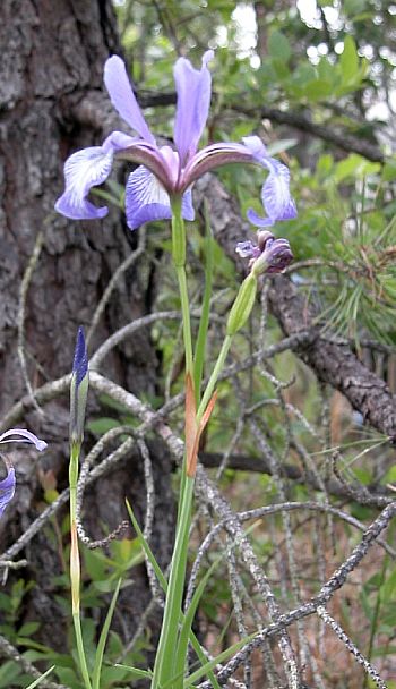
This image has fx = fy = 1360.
distance camera the purple iris flower at (166, 161)
A. 8.0 cm B. 14.1 cm C. 25.0 cm D. 44.3 cm
D
When you look at this picture and think about how far things are from the camera, which would you say is nearer, the green flower stem at (174, 594) or the thin dry stick at (22, 315)?
A. the thin dry stick B. the green flower stem
B
the depth at the spot at (2, 362)?
A. 34.4 cm B. 73.1 cm C. 155.1 cm D. 16.2 cm
B
